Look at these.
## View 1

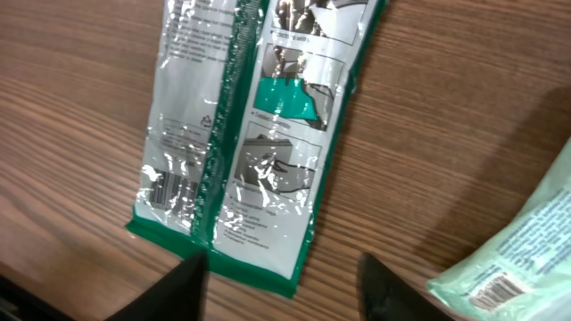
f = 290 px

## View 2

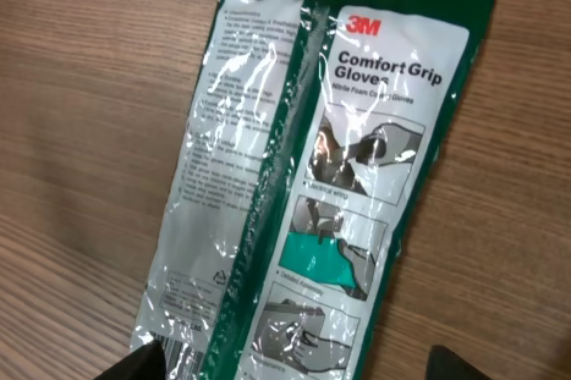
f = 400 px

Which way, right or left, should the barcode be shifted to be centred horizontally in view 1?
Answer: left
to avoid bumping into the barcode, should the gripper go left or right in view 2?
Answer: right
